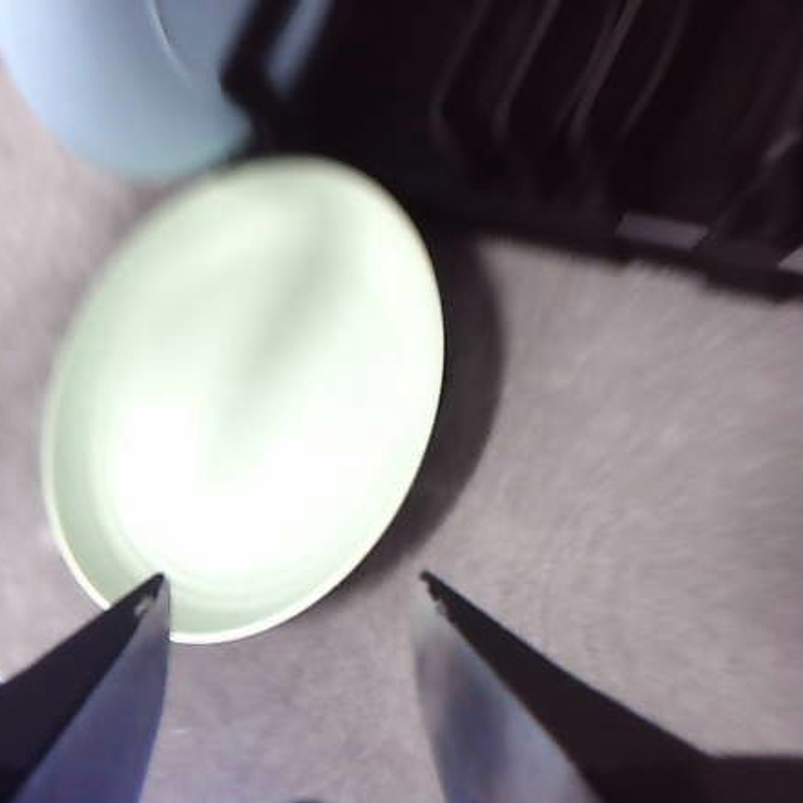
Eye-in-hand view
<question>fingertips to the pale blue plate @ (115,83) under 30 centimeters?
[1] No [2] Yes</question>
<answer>[2] Yes</answer>
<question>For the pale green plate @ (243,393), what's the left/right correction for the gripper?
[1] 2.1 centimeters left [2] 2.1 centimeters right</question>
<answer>[1] 2.1 centimeters left</answer>
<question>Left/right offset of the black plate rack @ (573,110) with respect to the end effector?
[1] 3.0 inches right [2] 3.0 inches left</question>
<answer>[1] 3.0 inches right</answer>
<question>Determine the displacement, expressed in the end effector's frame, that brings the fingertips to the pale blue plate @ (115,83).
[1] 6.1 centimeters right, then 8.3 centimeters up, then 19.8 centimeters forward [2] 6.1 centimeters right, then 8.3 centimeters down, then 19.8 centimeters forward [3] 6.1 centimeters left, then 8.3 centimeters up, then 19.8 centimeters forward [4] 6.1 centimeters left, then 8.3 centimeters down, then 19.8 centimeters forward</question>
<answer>[3] 6.1 centimeters left, then 8.3 centimeters up, then 19.8 centimeters forward</answer>
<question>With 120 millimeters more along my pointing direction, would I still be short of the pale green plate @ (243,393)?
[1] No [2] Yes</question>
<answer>[2] Yes</answer>
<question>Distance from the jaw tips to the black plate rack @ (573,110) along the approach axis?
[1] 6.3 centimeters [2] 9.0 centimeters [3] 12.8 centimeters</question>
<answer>[3] 12.8 centimeters</answer>
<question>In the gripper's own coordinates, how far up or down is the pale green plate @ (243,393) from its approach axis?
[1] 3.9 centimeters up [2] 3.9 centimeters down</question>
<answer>[2] 3.9 centimeters down</answer>
